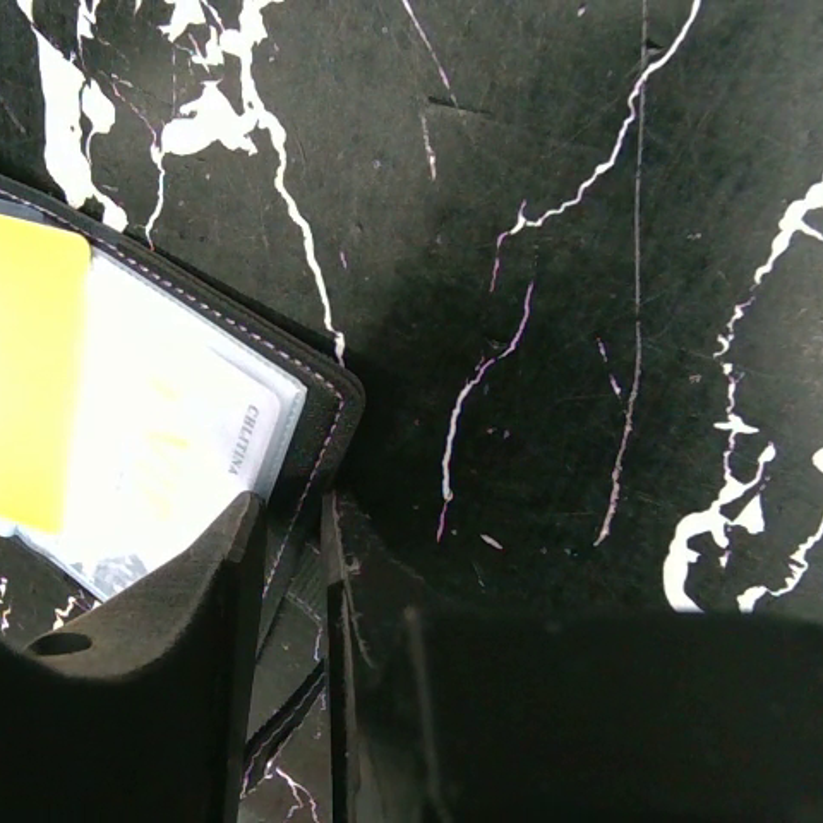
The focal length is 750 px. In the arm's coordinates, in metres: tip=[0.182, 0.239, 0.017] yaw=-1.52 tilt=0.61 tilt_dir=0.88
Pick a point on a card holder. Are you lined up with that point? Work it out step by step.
Card holder: pixel (330, 415)
Going straight down, the gripper lands at: (292, 504)
Gap right in the picture: about 0.008 m
Gap up in the picture: about 0.022 m
Picture right, in the arm's axes = (cos(yaw), sin(yaw)) = (cos(-1.52), sin(-1.52)) = (0.051, -0.999)
Picture up, in the arm's axes = (-sin(yaw), cos(yaw)) = (0.999, 0.051)
Move = gap right * picture right + gap up * picture up = 0.008 * (0.051, -0.999) + 0.022 * (0.999, 0.051) = (0.022, -0.007) m
Goal = tip + move = (0.182, 0.239) + (0.022, -0.007) = (0.204, 0.232) m
Length of the move = sqrt(0.022^2 + (-0.007)^2) = 0.023 m
Lined up (within 0.02 m)? 0.023 >= 0.02, so no
